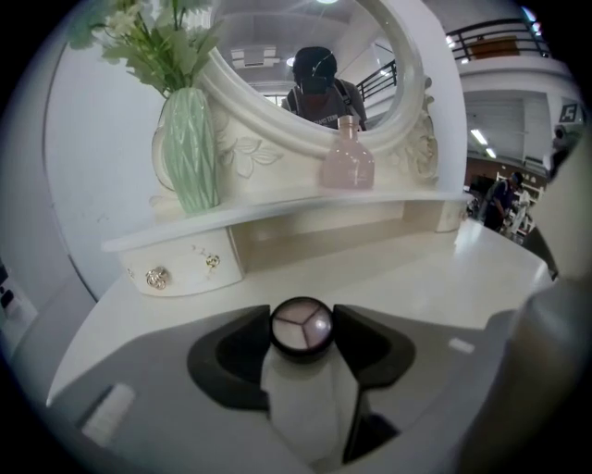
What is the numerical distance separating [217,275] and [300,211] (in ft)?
0.363

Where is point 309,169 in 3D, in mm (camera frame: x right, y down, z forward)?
(20, -110, 213)

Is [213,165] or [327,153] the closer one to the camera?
[213,165]

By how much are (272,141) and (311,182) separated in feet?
0.291

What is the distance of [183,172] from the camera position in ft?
0.316

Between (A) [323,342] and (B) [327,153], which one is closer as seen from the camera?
(A) [323,342]

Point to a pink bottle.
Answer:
[347, 156]

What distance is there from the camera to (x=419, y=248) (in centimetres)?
19.3

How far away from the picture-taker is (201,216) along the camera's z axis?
0.100 m

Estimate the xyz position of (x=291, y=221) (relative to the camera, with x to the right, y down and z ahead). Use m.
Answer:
(-0.009, -0.025, 0.226)

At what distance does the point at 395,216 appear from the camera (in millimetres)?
287

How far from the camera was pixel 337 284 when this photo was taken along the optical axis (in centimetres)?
15.0

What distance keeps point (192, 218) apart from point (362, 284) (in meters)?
0.182

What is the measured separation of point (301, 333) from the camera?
0.281 feet

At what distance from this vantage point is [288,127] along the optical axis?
0.564ft

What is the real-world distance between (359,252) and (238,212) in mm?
171

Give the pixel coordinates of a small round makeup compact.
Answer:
(301,326)

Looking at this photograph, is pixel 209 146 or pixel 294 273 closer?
pixel 209 146

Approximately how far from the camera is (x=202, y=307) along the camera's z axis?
125 millimetres
